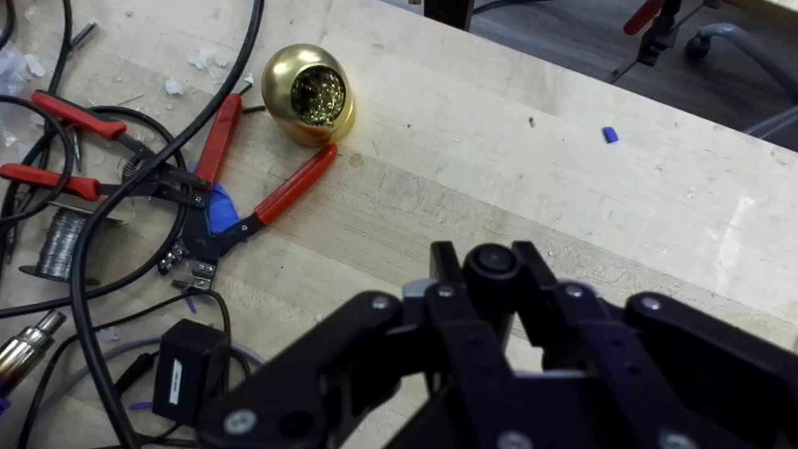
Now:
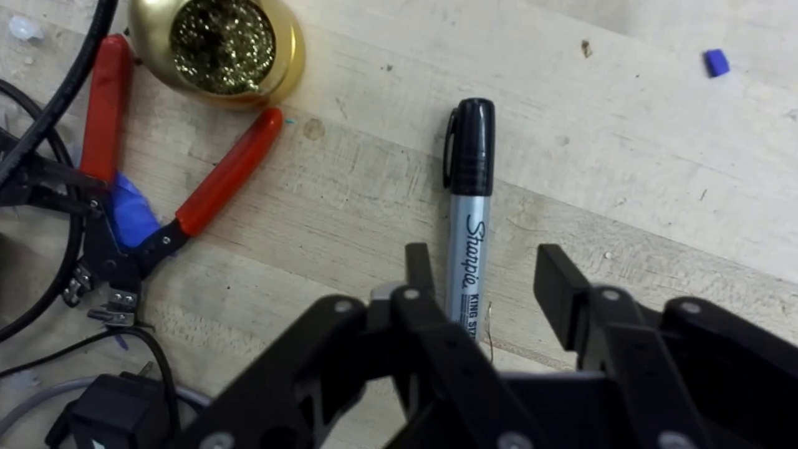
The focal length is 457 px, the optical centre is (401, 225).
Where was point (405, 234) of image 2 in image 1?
[412, 233]
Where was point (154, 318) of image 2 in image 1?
[221, 289]
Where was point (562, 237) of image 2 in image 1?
[520, 239]
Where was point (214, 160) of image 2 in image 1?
[285, 177]
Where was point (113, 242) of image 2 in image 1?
[206, 227]
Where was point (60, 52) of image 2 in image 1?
[192, 103]
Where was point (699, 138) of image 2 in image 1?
[604, 179]
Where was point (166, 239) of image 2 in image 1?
[244, 227]
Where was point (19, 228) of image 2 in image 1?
[133, 217]
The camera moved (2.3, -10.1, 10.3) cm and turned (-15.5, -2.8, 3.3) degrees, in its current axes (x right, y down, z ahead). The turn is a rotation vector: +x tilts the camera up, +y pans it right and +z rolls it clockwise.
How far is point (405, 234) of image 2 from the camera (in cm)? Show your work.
In image 1: (412, 233)
Lens distortion: small
With the camera's turn undone = (412, 233) rotated by (15.5, 2.8, -3.3) degrees = (432, 105)
Parallax in y = 105 - 234 = -129 px
Pixels from centre = 105 - 225 = -120 px
Depth = (focal length * move down - pixels from centre * move ahead) / parallax = (457 * (-10.1) - (-120) * 10.3) / (-129) = (-4615.7 - (-1236)) / (-129) = -3379.7 / (-129) = 26.2 cm
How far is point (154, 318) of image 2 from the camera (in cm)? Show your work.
In image 1: (221, 289)
Lens distortion: small
With the camera's turn undone = (221, 289) rotated by (15.5, 2.8, -3.3) degrees = (247, 174)
Parallax in y = 174 - 318 = -144 px
Pixels from centre = 174 - 225 = -51 px
Depth = (focal length * move down - pixels from centre * move ahead) / parallax = (457 * (-10.1) - (-51) * 10.3) / (-144) = (-4615.7 - (-525.3)) / (-144) = -4090.4 / (-144) = 28.4 cm
